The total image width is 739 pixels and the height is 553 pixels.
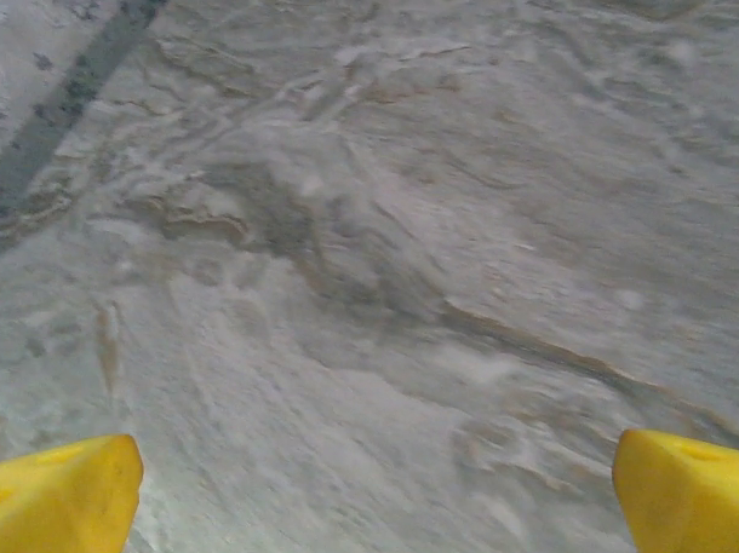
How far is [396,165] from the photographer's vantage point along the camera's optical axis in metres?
0.277

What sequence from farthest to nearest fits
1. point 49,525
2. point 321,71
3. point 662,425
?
point 321,71 → point 662,425 → point 49,525

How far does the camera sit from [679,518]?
0.075 meters

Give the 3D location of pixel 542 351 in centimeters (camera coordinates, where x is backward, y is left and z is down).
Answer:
(-22.0, -8.0, 3.5)

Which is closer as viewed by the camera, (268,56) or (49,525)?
(49,525)

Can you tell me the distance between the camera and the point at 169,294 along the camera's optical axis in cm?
25.8

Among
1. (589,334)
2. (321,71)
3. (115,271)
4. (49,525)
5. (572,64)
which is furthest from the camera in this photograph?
(321,71)

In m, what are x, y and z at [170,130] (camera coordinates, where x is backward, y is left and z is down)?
(-0.311, 0.131, -0.096)

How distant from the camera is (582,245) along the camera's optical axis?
241 millimetres

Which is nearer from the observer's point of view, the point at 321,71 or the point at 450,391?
the point at 450,391

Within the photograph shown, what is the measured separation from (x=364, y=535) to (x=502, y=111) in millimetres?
239

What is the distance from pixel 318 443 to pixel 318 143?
0.175m

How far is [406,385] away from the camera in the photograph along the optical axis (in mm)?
221

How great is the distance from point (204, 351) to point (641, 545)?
0.206 m

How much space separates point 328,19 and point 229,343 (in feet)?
0.793

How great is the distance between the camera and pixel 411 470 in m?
0.205

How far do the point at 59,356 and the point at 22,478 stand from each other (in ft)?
0.688

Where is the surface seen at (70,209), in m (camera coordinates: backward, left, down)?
(-0.292, 0.185, -0.041)

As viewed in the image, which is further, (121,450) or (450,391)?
(450,391)

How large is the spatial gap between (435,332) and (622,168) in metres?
0.138

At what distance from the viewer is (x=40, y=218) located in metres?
0.292

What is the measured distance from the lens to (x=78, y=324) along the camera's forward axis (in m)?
0.257

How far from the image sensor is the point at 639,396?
0.207 meters
